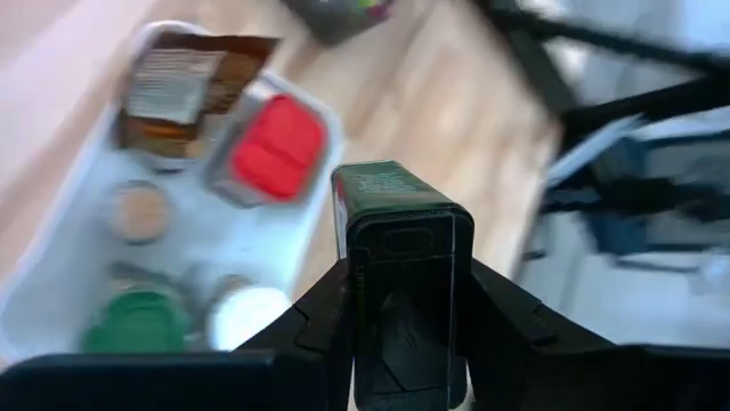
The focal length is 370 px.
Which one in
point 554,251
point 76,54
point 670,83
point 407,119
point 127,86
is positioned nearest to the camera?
point 127,86

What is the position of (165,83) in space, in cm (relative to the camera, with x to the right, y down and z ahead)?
(-11.7, -7.2, 21.2)

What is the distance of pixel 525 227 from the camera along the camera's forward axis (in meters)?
0.544

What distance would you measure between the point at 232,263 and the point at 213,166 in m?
0.079

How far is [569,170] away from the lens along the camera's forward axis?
0.578 metres

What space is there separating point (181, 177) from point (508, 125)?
1.424 feet

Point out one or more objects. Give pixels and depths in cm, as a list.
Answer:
- green carton (398, 247): 8.8 cm

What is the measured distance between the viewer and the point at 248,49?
0.216 m

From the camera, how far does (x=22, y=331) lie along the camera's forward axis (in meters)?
0.228

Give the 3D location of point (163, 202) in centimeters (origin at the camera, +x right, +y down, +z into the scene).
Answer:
(-12.2, -0.4, 21.9)

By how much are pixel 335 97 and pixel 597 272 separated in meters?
2.655

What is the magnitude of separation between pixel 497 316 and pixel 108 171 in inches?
10.97

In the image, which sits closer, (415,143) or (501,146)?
(415,143)

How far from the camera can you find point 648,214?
27.54 inches

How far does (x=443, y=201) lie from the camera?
3.60 inches

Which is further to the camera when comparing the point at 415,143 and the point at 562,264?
the point at 562,264

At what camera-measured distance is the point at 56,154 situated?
0.790ft

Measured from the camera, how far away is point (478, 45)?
496mm
